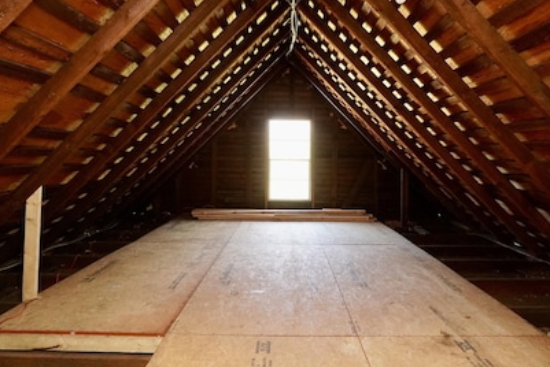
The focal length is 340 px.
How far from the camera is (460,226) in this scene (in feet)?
26.8

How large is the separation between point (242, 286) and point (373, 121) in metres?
3.97

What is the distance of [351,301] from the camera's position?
282 centimetres

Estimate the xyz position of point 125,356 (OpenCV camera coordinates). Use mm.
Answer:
(-988, 1151, 2434)

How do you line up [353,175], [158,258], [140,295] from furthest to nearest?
[353,175] > [158,258] > [140,295]

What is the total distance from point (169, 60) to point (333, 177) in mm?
6268

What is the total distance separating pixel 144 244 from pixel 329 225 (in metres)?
3.16

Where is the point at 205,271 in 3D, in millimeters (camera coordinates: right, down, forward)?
(-699, 892, 3623)

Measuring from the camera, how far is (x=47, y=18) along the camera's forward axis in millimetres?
1915

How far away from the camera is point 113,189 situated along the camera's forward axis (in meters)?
5.57

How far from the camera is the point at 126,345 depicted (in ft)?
8.00

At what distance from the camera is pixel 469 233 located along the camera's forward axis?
286 inches

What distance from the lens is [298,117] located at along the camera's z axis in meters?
8.73

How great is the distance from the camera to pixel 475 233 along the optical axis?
7.19 m

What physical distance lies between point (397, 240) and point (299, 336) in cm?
317

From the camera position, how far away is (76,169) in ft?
12.3

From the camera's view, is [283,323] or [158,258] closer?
[283,323]

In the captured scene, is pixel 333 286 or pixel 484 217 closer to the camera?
pixel 333 286

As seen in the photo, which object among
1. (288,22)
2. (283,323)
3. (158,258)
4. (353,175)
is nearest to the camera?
(283,323)

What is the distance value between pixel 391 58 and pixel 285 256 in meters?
2.51

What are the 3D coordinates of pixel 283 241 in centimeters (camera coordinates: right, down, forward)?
(14, 82, 501)

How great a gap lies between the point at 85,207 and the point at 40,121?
2.72 metres

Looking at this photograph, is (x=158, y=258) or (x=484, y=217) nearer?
(x=158, y=258)
